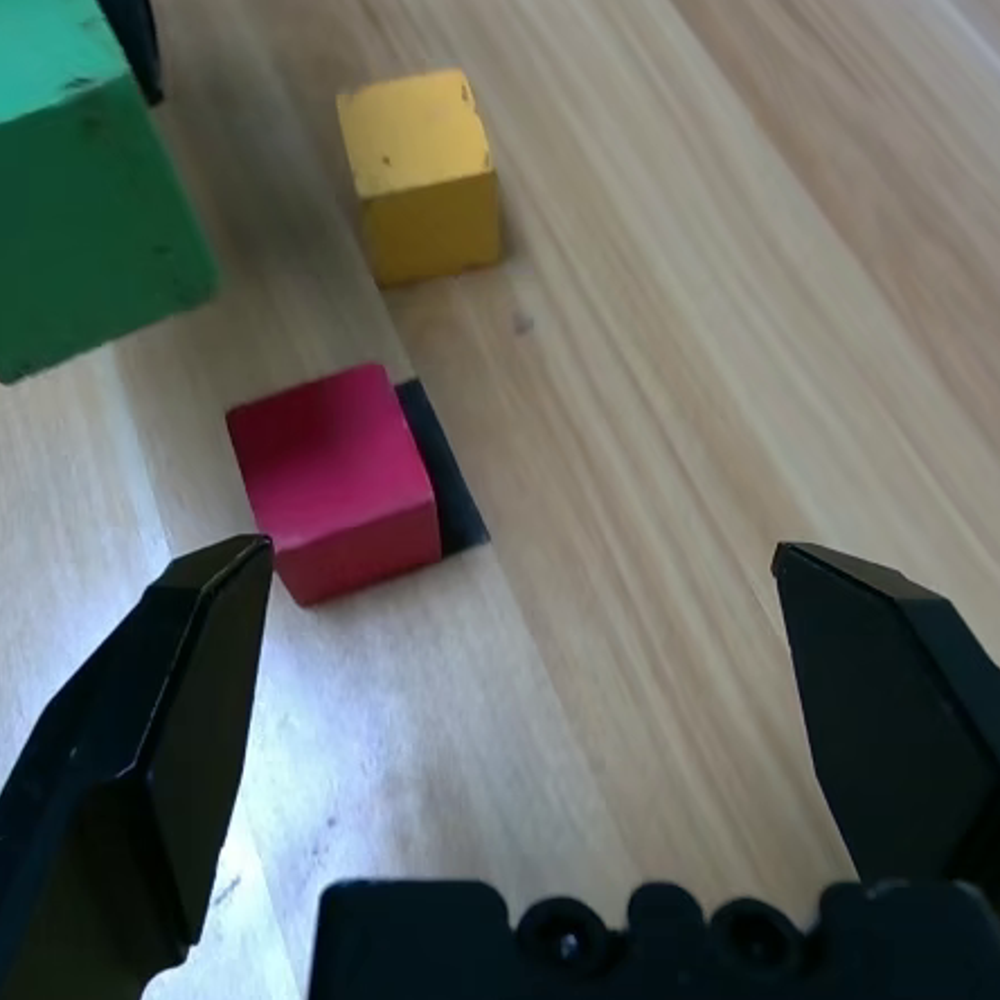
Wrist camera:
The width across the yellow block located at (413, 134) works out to 37 millimetres.
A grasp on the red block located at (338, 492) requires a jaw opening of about 40 millimetres.
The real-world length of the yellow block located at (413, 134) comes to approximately 54 millimetres.
